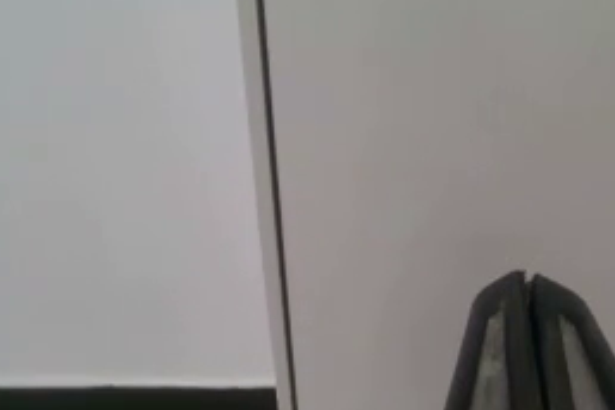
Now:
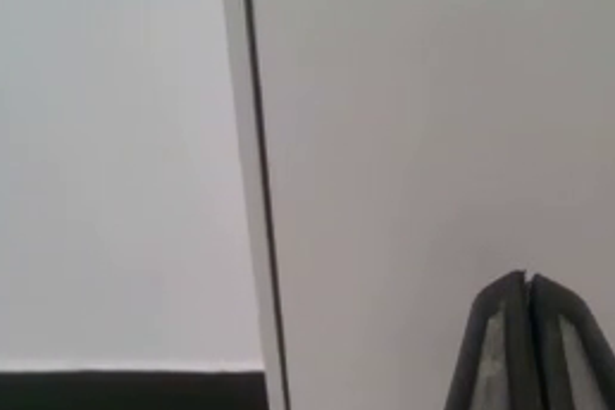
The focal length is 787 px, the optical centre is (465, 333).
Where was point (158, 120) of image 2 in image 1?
[177, 159]
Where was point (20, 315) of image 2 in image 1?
[44, 336]
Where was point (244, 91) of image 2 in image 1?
[267, 161]
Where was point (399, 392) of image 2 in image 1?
out of view
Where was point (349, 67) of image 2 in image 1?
[357, 140]
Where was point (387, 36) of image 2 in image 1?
[390, 115]
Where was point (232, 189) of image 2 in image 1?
[244, 222]
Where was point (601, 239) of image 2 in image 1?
[578, 282]
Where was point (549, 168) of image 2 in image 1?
[531, 222]
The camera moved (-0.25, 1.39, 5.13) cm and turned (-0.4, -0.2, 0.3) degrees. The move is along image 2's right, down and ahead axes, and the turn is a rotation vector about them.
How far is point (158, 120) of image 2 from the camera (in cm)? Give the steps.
In image 1: (177, 159)
Lens distortion: small
With the camera's turn undone = (177, 159) rotated by (0.4, 0.2, -0.3) degrees = (179, 155)
Parallax in y = 155 - 120 = 35 px
Pixels from centre = 155 - 333 = -178 px
Depth = (focal length * move down - pixels from centre * move ahead) / parallax = (787 * 1.39 - (-178) * 5.13) / 35 = (1093.93 - (-913.14)) / 35 = 2007.07 / 35 = 57.3 cm
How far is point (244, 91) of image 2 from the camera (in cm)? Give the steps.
In image 1: (267, 161)
Lens distortion: small
With the camera's turn undone = (267, 161) rotated by (0.4, 0.2, -0.3) degrees = (269, 156)
Parallax in y = 156 - 91 = 65 px
Pixels from centre = 156 - 333 = -177 px
Depth = (focal length * move down - pixels from centre * move ahead) / parallax = (787 * 1.39 - (-177) * 5.13) / 65 = (1093.93 - (-908.01)) / 65 = 2001.94 / 65 = 30.8 cm
